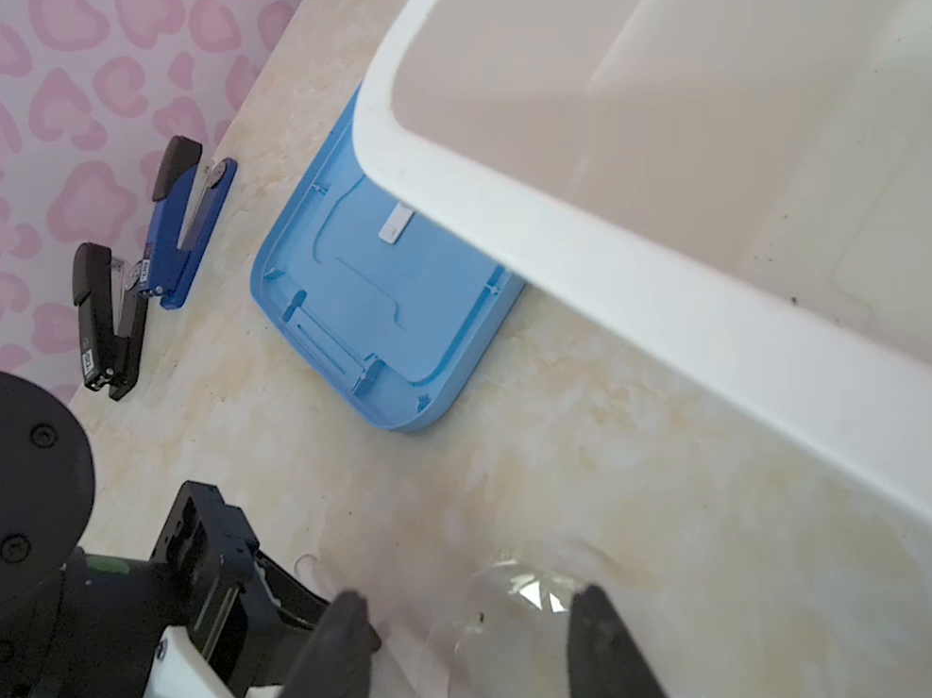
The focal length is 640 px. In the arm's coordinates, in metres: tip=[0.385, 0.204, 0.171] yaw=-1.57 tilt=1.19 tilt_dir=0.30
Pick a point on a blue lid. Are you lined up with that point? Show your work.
Blue lid: pixel (388, 302)
Going straight down, the gripper lands at: (769, 687)
Offset right in the picture ≈ -0.168 m
Offset up in the picture ≈ 0.195 m
Picture right, in the arm's axes = (cos(yaw), sin(yaw)) = (cos(-1.57), sin(-1.57)) = (0.001, -1.000)
Picture up, in the arm's axes = (-sin(yaw), cos(yaw)) = (1.000, 0.001)
Move = offset right * picture right + offset up * picture up = -0.168 * (0.001, -1.000) + 0.195 * (1.000, 0.001) = (0.195, 0.168) m
Goal = tip + move = (0.385, 0.204) + (0.195, 0.168) = (0.580, 0.372) m
Distance to move = sqrt(0.195^2 + 0.168^2) = 0.257 m
Lined up (within 0.02 m)? 0.257 >= 0.02, so no
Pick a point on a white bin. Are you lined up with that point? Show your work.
White bin: pixel (873, 58)
Going straight down, the gripper lands at: (769, 687)
Offset right in the picture ≈ 0.101 m
Offset up in the picture ≈ 0.199 m
Picture right, in the arm's axes = (cos(yaw), sin(yaw)) = (cos(-1.57), sin(-1.57)) = (0.001, -1.000)
Picture up, in the arm's axes = (-sin(yaw), cos(yaw)) = (1.000, 0.001)
Move = offset right * picture right + offset up * picture up = 0.101 * (0.001, -1.000) + 0.199 * (1.000, 0.001) = (0.199, -0.101) m
Goal = tip + move = (0.385, 0.204) + (0.199, -0.101) = (0.584, 0.103) m
Distance to move = sqrt(0.199^2 + (-0.101)^2) = 0.223 m
Lined up (within 0.02 m)? 0.223 >= 0.02, so no
